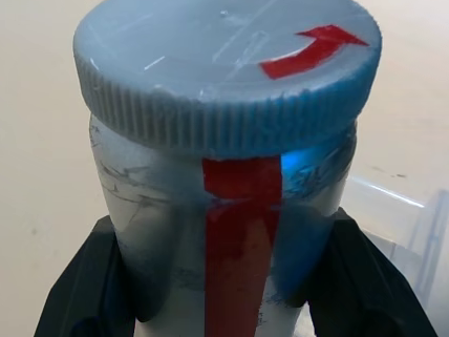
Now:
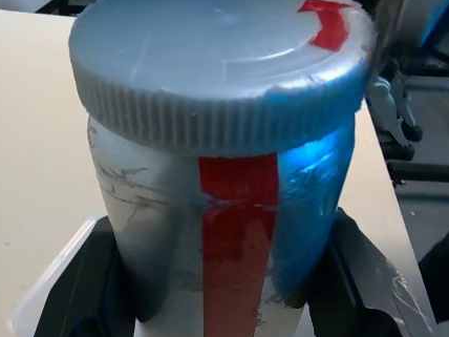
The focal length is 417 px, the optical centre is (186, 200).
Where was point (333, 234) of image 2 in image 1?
on the gripper
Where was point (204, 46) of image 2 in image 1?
moved
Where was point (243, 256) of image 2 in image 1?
on the gripper
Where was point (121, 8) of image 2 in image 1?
moved
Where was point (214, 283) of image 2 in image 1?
on the gripper
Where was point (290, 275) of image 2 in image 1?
on the gripper
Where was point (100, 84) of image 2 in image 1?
on the gripper
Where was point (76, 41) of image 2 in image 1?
on the gripper
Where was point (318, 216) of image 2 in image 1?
on the gripper
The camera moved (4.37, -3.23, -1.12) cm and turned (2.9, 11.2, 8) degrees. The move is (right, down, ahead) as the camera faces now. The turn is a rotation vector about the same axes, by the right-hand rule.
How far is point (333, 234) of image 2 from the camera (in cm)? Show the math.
In image 1: it moves with the camera, so can't triangulate
Estimated depth ≈ 9.2 cm
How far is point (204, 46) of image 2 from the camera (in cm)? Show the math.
In image 1: it moved, so can't triangulate
Estimated depth ≈ 6.2 cm
